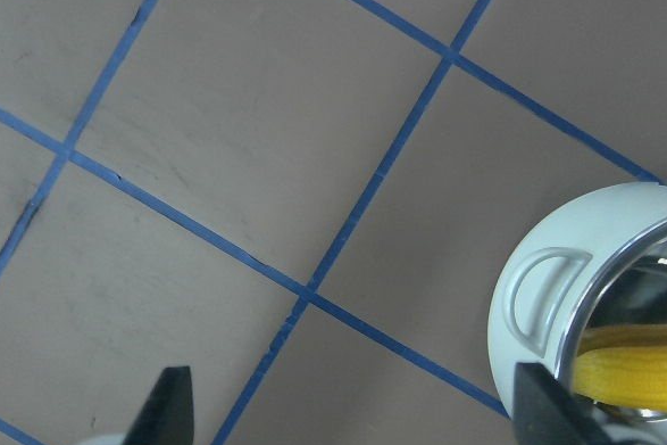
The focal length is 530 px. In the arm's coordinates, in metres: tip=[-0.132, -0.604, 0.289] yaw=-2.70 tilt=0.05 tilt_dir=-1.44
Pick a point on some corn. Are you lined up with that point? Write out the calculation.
Corn: at (616, 376)
Going straight down, the gripper lands at: (316, 235)
Error right in the image ≈ 0.210 m
Error up in the image ≈ -0.091 m
Image right, in the arm's axes = (cos(yaw), sin(yaw)) = (cos(-2.70), sin(-2.70)) = (-0.904, -0.427)
Image up, in the arm's axes = (-sin(yaw), cos(yaw)) = (0.427, -0.904)
Move = error right · image right + error up · image up = 0.210 · (-0.904, -0.427) + (-0.091) · (0.427, -0.904) = (-0.229, -0.007) m
New position = tip + move = (-0.132, -0.604) + (-0.229, -0.007) = (-0.361, -0.611) m
Length of the move = √((-0.229)² + (-0.007)²) = 0.229 m
Lined up (within 0.02 m)? 0.229 ≥ 0.02, so no
